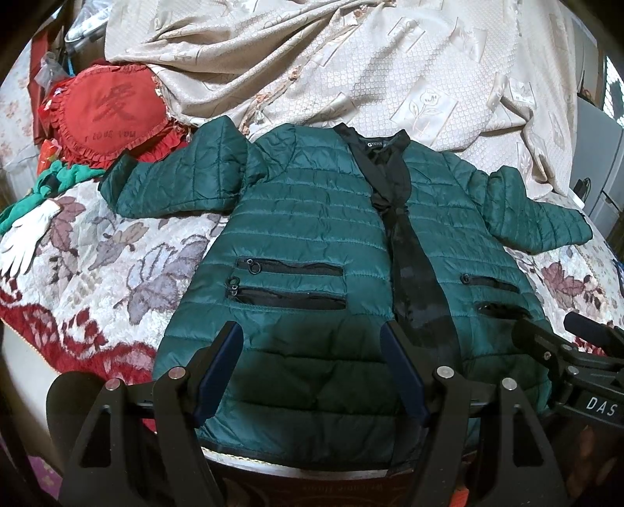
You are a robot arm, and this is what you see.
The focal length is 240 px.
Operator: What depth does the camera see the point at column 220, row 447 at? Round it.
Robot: 5 inches
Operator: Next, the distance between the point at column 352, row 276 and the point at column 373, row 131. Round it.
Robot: 15 inches
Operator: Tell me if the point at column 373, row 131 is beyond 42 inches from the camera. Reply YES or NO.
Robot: NO
